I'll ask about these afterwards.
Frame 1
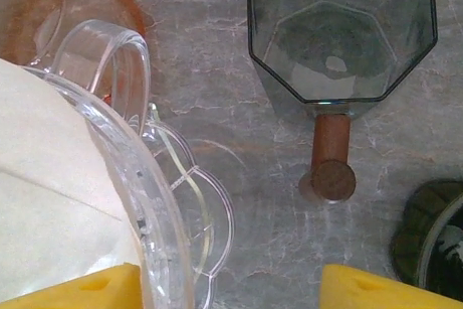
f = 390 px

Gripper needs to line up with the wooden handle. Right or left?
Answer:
right
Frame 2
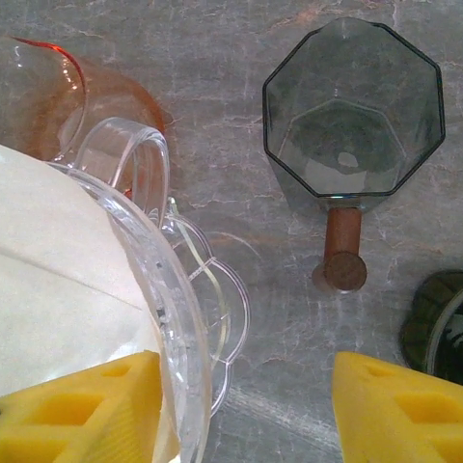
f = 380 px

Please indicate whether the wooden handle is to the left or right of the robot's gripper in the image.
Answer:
right
